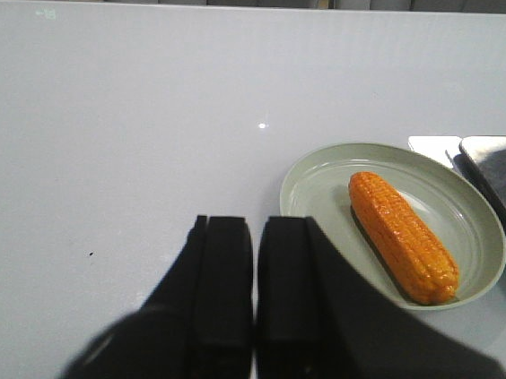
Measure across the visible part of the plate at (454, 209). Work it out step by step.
Real size ~ 19.3 cm
Endpoints: (315, 150), (489, 288)
Size in pixels = sqrt((489 - 315)**2 + (288 - 150)**2) = 222 px
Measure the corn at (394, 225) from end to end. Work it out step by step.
Real size ~ 12.8 cm
Endpoints: (359, 172), (445, 300)
Size in pixels = sqrt((445 - 359)**2 + (300 - 172)**2) = 154 px
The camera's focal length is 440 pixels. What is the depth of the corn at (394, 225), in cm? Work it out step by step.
Distance = focal length * real size / size in pixels = 440 * 12.8 / 154 = 36.6 cm
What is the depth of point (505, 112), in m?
0.597
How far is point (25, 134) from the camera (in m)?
0.496
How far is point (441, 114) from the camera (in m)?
0.585
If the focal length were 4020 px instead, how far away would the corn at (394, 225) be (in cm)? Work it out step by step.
Distance = focal length * real size / size in pixels = 4020 * 12.8 / 154 = 334.1 cm
